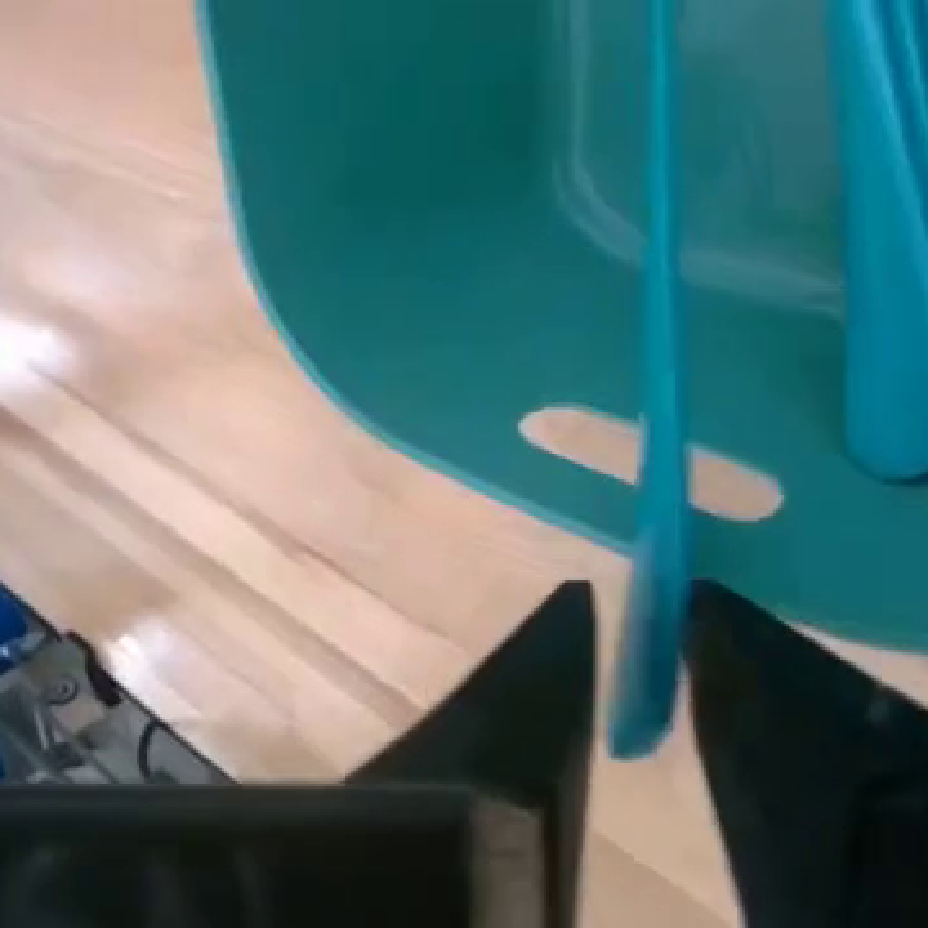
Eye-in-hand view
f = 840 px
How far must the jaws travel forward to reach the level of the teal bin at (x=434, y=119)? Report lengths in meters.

About 0.074 meters.

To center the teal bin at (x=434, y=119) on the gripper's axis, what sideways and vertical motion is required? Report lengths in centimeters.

Left by 3.3 centimeters, up by 6.2 centimeters.

